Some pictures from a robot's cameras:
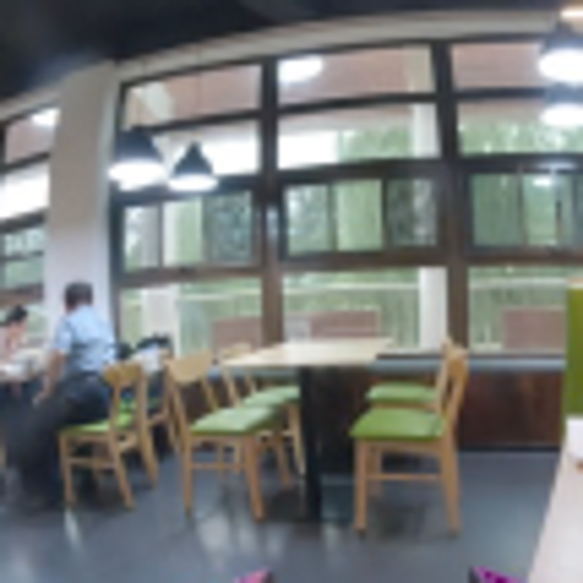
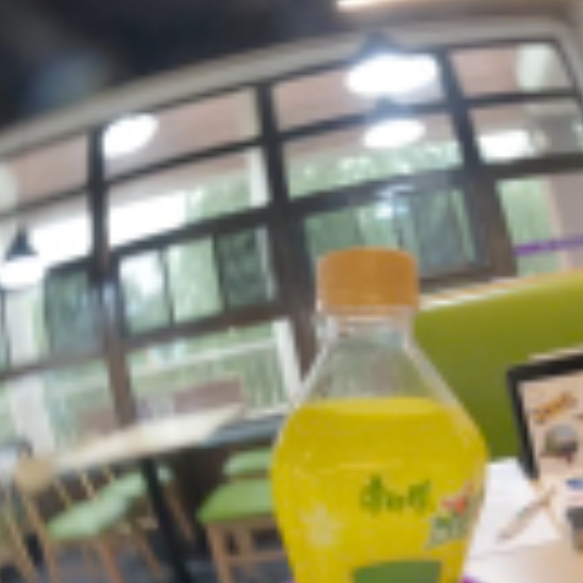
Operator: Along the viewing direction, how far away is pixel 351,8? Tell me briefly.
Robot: Depth: 9.6 feet.
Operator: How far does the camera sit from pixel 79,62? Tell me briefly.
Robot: Looks like 9.1 feet.
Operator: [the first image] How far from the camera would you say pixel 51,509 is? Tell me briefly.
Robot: It's about 7.7 feet away.
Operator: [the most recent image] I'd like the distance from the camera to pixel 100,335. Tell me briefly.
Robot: 10.4 feet.
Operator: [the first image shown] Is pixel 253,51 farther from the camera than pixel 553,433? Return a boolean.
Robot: True
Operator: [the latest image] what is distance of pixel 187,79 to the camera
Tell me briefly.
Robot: Depth: 10.4 feet.
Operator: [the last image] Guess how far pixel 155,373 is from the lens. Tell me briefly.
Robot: Somewhere near 10.5 feet.
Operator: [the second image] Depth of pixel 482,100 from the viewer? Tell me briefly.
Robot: About 9.9 feet.
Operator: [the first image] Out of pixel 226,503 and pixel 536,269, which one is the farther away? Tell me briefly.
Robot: Pixel 536,269 is further away.
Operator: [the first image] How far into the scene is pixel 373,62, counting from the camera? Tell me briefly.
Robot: Pixel 373,62 sits about 10.8 feet away.
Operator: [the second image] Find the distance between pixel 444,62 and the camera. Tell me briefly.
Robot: It's about 10.1 feet away.
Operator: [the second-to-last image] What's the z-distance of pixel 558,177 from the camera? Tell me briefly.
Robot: Pixel 558,177 sits about 9.4 feet away.
